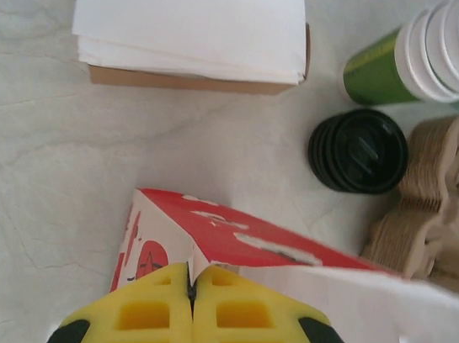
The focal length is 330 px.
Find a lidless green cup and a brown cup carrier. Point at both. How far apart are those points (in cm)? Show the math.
Lidless green cup: pixel (371, 81), depth: about 34.1 cm
Brown cup carrier: pixel (412, 241), depth: about 31.2 cm
Difference across the image: about 16.1 cm
Depth difference = 34.1 - 31.2 = 2.9 cm
Distance = sqrt(difference across the image^2 + depth difference^2) = sqrt(16.1^2 + 2.9^2) = 16.4 cm
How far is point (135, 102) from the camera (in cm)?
33.8
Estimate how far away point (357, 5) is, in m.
0.408
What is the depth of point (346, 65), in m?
0.382
